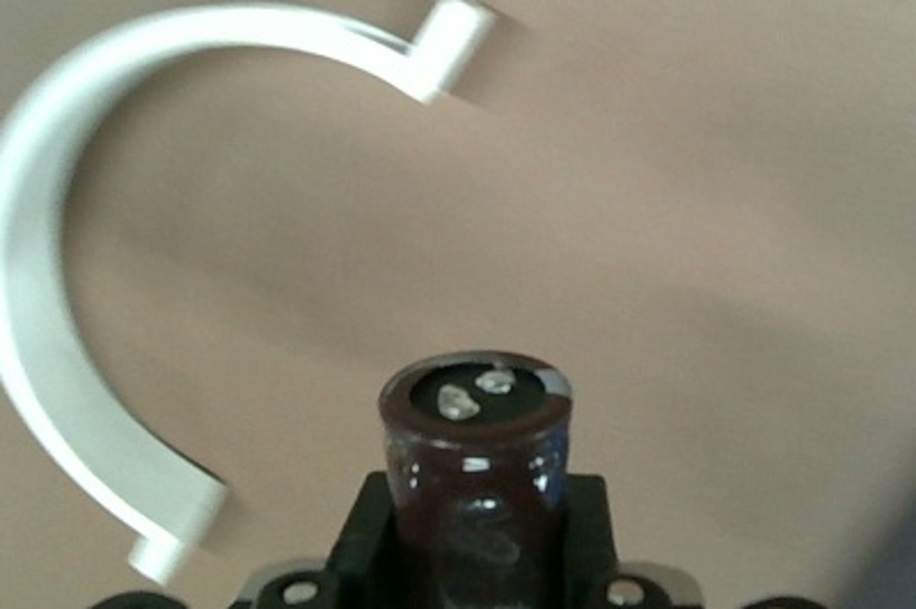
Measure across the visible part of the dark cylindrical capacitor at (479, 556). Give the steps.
Physical span: about 2.3 cm
Opposite edges: (404, 556), (557, 556)
Apparent span = 557 - 404 = 153 px
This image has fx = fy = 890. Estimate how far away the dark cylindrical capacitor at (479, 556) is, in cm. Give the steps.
Depth = focal length * physical span / apparent span = 890 * 2.3 / 153 = 13.4 cm
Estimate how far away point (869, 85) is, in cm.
22.1
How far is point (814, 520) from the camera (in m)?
0.261
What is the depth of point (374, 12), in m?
0.229
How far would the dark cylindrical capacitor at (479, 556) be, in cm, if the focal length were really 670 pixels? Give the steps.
Depth = focal length * physical span / apparent span = 670 * 2.3 / 153 = 10.1 cm
